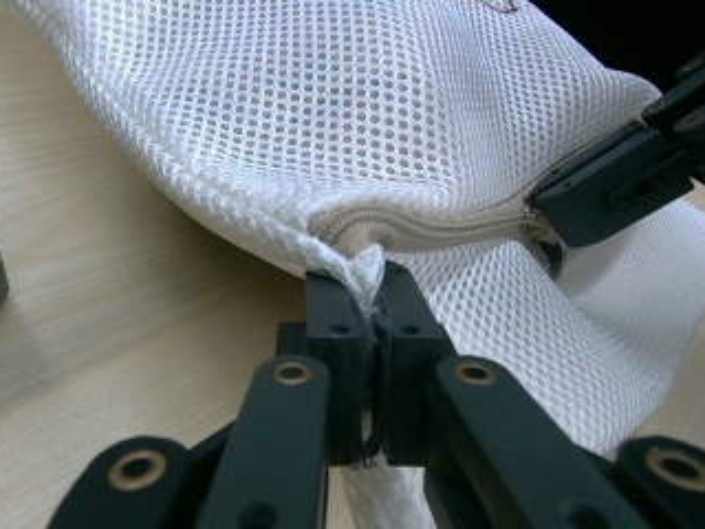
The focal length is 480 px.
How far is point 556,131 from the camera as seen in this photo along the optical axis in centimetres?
18.3

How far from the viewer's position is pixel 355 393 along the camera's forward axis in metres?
0.080

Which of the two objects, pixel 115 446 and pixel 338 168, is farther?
pixel 338 168

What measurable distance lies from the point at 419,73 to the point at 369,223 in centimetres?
6.1

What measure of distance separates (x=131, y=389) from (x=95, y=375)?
13mm

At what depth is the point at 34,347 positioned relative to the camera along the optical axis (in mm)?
154

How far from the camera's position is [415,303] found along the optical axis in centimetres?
9.1

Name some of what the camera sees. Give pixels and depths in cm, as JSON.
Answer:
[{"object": "bag", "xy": [377, 122], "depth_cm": 14.4}, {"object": "zipper", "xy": [428, 230], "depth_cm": 14.1}]

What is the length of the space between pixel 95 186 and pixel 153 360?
96 millimetres

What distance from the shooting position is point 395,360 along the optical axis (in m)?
0.079

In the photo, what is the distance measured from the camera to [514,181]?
173 millimetres

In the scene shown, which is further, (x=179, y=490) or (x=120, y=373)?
(x=120, y=373)

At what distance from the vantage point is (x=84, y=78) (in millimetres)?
152

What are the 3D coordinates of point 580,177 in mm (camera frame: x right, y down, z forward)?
(74, -28, 162)

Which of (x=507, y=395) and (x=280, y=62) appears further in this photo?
(x=280, y=62)

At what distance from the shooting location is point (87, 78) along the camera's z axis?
0.497 ft

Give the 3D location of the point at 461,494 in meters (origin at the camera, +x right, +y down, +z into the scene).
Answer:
(0.015, 0.032, 0.068)

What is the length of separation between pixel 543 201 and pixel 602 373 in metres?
0.059
